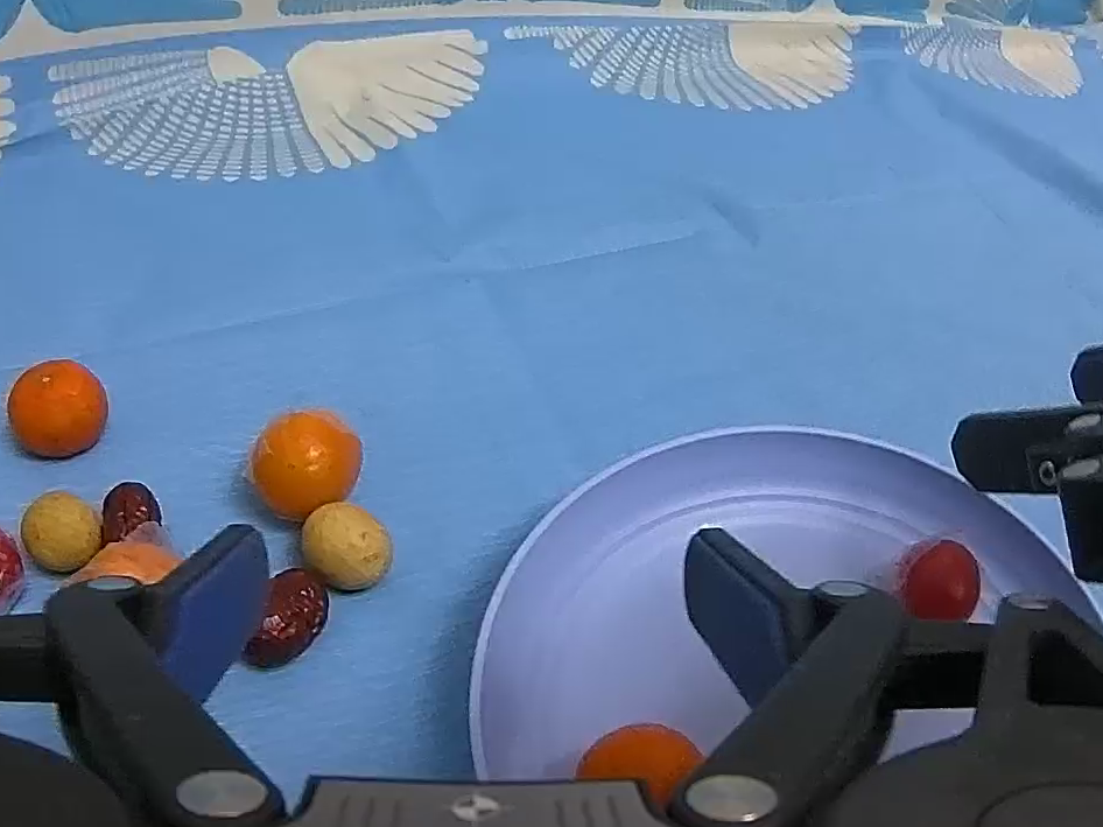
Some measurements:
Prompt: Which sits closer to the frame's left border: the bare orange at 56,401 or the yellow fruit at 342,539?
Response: the bare orange

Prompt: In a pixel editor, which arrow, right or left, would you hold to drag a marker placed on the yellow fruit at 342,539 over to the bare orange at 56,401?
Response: left

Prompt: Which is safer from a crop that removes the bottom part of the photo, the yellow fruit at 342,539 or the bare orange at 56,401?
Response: the bare orange

